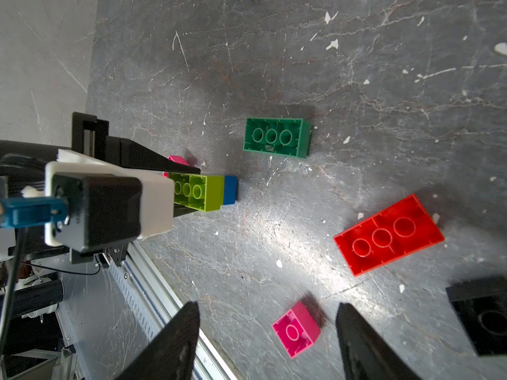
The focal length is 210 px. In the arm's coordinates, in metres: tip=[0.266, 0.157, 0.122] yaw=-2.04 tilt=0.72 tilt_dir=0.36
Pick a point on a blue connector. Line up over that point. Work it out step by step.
Blue connector: at (25, 211)
Spot straight below the gripper: (343, 250)
Error right in the picture ≈ -0.077 m
Error up in the picture ≈ 0.043 m
Picture right, in the arm's axes = (cos(yaw), sin(yaw)) = (cos(-2.04), sin(-2.04)) = (-0.452, -0.892)
Picture up, in the arm's axes = (-sin(yaw), cos(yaw)) = (0.892, -0.452)
Move = error right × picture right + error up × picture up = -0.077 × (-0.452, -0.892) + 0.043 × (0.892, -0.452) = (0.073, 0.049) m
Target = tip + move = (0.266, 0.157) + (0.073, 0.049) = (0.339, 0.206) m
Length of the move = √(0.073² + 0.049²) = 0.088 m
Already lined up (within 0.02 m)? 0.088 ≥ 0.02, so no
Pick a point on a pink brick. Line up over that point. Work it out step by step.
Pink brick: at (295, 327)
Spot straight below the gripper: (343, 250)
Error right in the picture ≈ -0.039 m
Error up in the picture ≈ -0.069 m
Picture right, in the arm's axes = (cos(yaw), sin(yaw)) = (cos(-2.04), sin(-2.04)) = (-0.452, -0.892)
Picture up, in the arm's axes = (-sin(yaw), cos(yaw)) = (0.892, -0.452)
Move = error right × picture right + error up × picture up = -0.039 × (-0.452, -0.892) + (-0.069) × (0.892, -0.452) = (-0.044, 0.066) m
Target = tip + move = (0.266, 0.157) + (-0.044, 0.066) = (0.222, 0.223) m
Length of the move = √((-0.044)² + 0.066²) = 0.079 m
Already lined up (within 0.02 m)? 0.079 ≥ 0.02, so no
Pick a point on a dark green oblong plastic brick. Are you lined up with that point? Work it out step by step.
Dark green oblong plastic brick: at (274, 136)
Spot straight below the gripper: (343, 250)
Error right in the picture ≈ -0.063 m
Error up in the picture ≈ 0.102 m
Picture right, in the arm's axes = (cos(yaw), sin(yaw)) = (cos(-2.04), sin(-2.04)) = (-0.452, -0.892)
Picture up, in the arm's axes = (-sin(yaw), cos(yaw)) = (0.892, -0.452)
Move = error right × picture right + error up × picture up = -0.063 × (-0.452, -0.892) + 0.102 × (0.892, -0.452) = (0.119, 0.010) m
Target = tip + move = (0.266, 0.157) + (0.119, 0.010) = (0.385, 0.167) m
Length of the move = √(0.119² + 0.010²) = 0.119 m
Lined up (within 0.02 m)? 0.119 ≥ 0.02, so no
